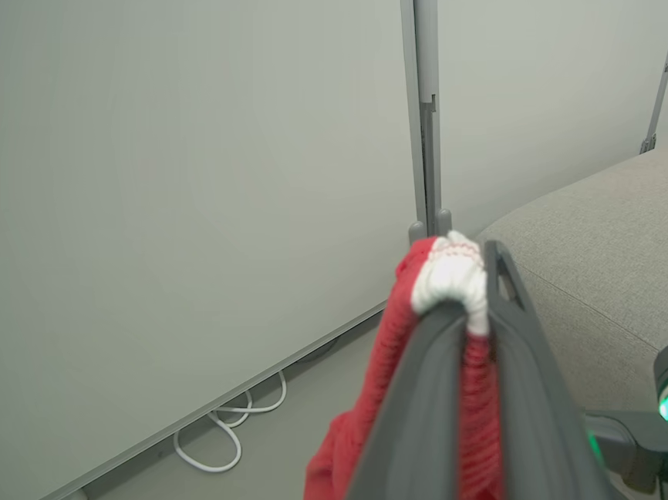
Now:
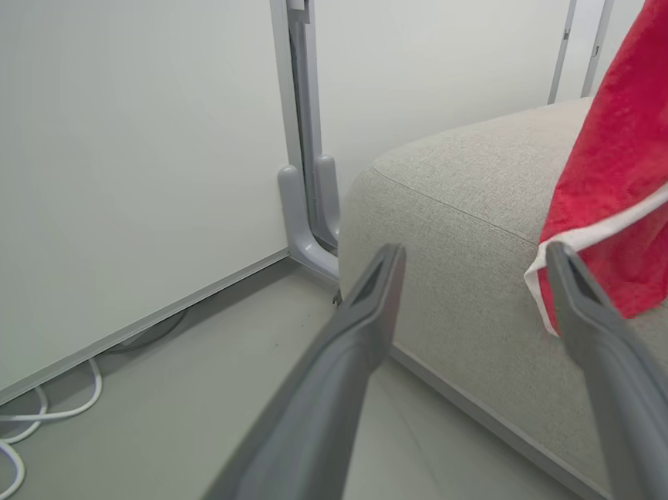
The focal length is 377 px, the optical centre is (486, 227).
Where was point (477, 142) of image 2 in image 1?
[572, 215]
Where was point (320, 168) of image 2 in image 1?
[440, 219]
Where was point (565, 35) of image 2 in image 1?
[666, 68]
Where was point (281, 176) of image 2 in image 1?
[411, 230]
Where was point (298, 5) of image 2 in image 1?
[427, 99]
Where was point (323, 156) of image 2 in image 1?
[442, 210]
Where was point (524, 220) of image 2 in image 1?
[610, 302]
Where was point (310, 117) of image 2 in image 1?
[434, 182]
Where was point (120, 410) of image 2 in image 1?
[299, 409]
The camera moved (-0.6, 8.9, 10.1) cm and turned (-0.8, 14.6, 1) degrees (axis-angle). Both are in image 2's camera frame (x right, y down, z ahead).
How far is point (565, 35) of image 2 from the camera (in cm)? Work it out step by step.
Same point in image 1: (666, 68)
Lens distortion: small
Corrected for the turn = (666, 68) rotated by (0.8, -14.6, -1) degrees = (557, 73)
Shift in y = 73 - 35 = 38 px
Pixels from centre = 73 - 227 = -154 px
Depth = (focal length · move down - pixels from centre · move ahead) / shift = (377 · 8.9 - (-154) · 10.1) / 38 = (3355.3 - (-1555.4)) / 38 = 4910.7 / 38 = 129.2 cm
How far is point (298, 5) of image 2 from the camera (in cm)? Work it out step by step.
Same point in image 1: (427, 99)
Lens distortion: too large to triangulate
Depth ≈ 56.4 cm
